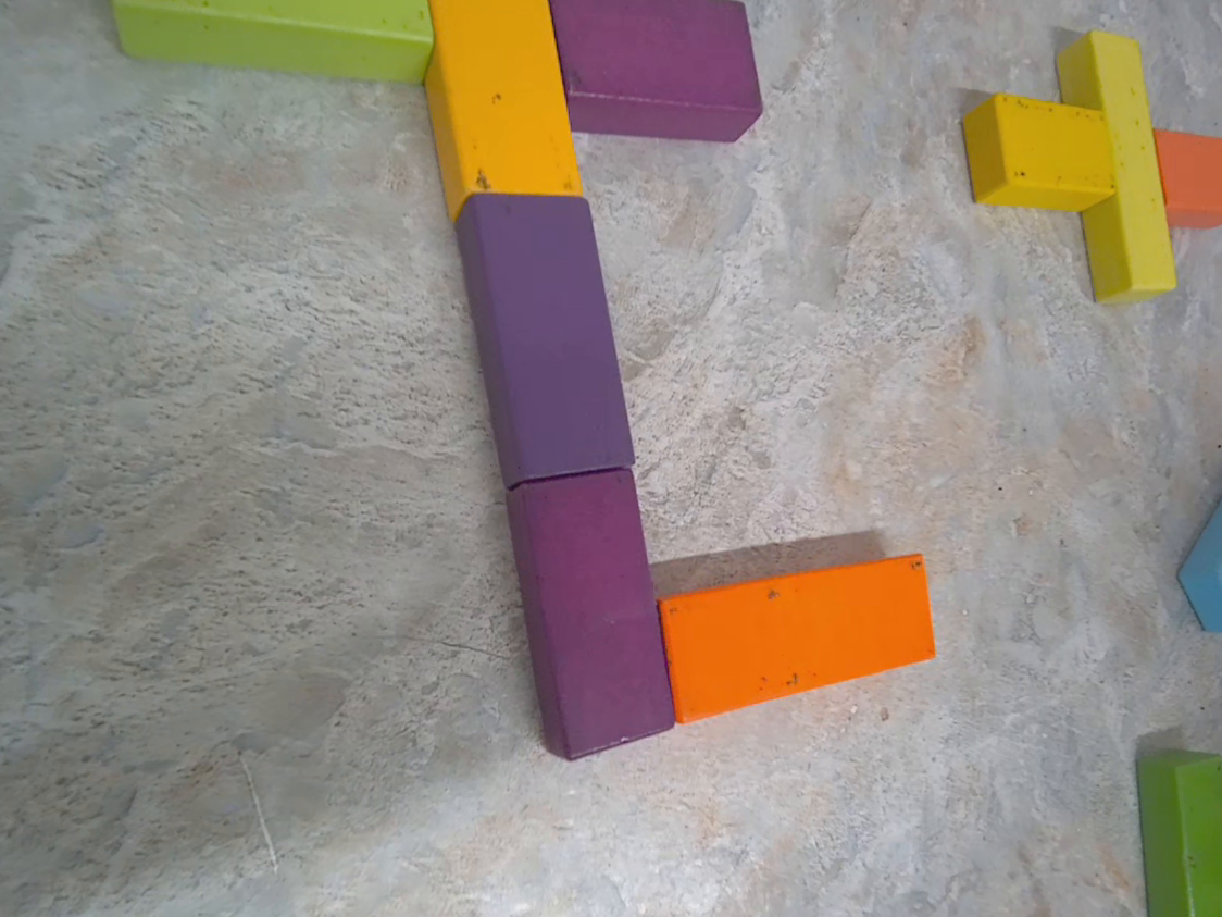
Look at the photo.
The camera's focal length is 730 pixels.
**Question:** How wide should I open the fingers to get around the purple crossbar block at (532, 258), in cm? No need to be exact. Don't use digits.
**Answer:** Three centimetres

